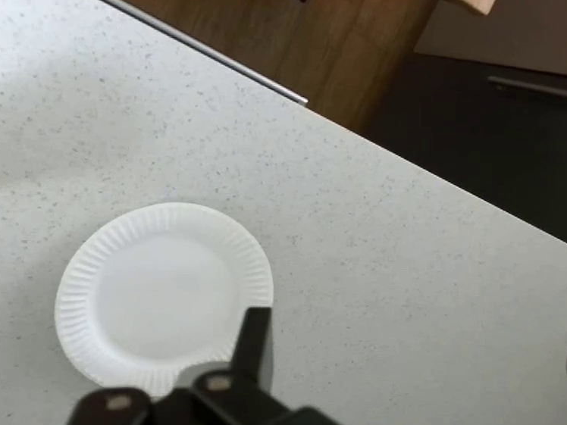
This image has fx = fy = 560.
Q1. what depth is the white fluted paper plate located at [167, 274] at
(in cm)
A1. around 58.3 centimetres

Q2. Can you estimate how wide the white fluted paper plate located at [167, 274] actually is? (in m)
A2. around 0.224 metres

